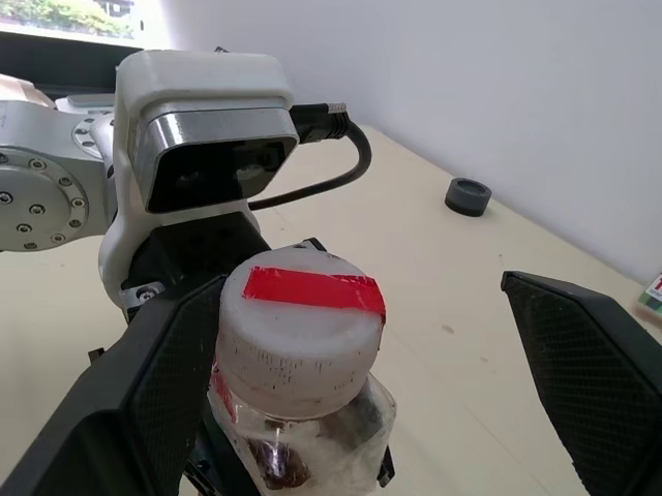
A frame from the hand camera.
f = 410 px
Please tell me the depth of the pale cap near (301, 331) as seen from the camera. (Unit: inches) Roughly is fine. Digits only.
4

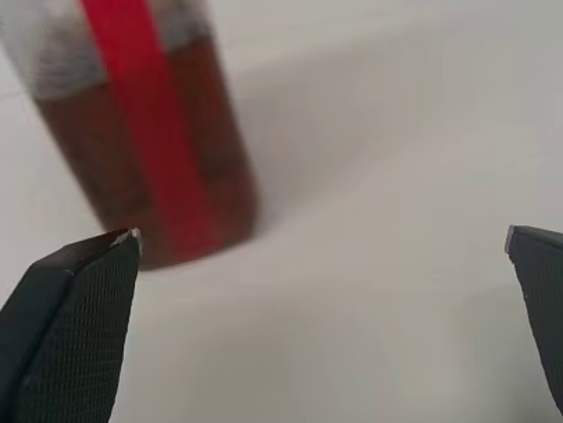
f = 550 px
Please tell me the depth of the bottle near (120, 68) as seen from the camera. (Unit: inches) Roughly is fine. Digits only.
5

